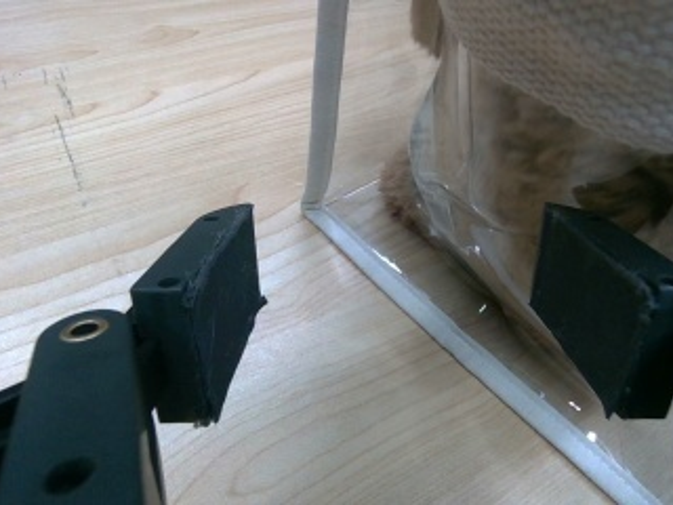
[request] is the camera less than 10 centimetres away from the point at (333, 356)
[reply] No
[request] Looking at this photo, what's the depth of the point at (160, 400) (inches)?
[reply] Somewhere near 3.2 inches.
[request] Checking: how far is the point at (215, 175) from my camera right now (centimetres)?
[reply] 24.1 centimetres from the camera.
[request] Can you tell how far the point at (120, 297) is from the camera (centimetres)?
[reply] I'd estimate 19.3 centimetres.
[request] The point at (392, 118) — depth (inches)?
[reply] Around 11.1 inches.
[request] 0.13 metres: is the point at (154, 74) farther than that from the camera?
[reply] Yes
